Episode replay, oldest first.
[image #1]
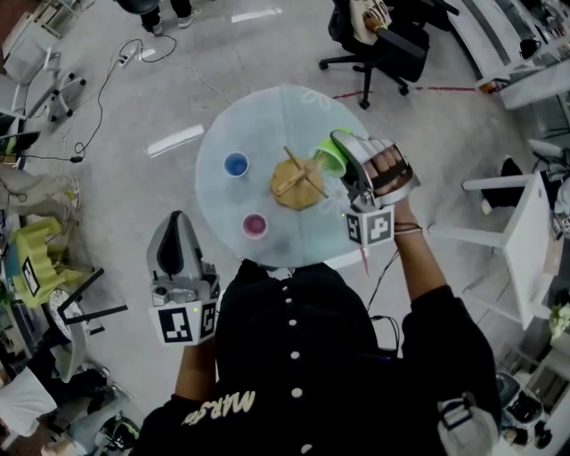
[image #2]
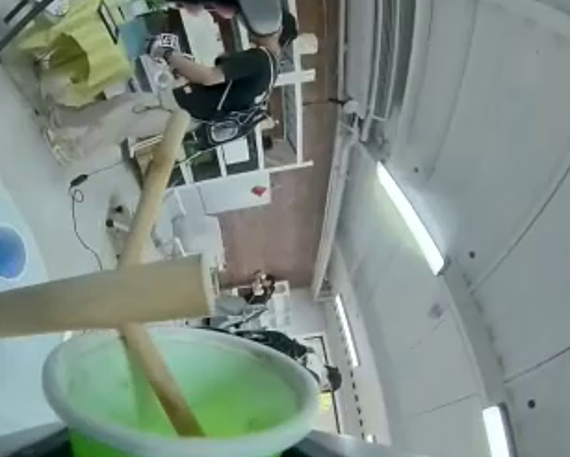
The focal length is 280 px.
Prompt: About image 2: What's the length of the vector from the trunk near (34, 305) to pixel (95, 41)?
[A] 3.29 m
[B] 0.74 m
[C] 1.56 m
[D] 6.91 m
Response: C

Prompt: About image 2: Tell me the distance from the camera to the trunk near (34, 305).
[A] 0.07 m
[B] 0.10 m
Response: A

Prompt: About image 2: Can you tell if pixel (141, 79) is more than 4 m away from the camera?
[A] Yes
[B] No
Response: B

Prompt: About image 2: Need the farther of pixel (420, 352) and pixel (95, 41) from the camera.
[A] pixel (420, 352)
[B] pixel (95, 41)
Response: A

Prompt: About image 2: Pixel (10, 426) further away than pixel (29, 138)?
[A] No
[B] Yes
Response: A

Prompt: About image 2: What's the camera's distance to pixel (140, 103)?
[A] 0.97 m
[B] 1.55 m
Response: B

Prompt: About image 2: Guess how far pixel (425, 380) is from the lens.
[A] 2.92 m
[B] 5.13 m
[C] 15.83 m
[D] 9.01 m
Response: A

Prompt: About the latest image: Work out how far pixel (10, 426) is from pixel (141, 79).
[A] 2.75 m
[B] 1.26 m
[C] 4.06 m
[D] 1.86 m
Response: A

